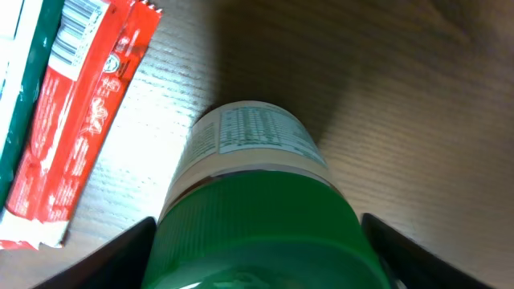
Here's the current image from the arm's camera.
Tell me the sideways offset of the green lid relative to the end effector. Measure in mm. right 2
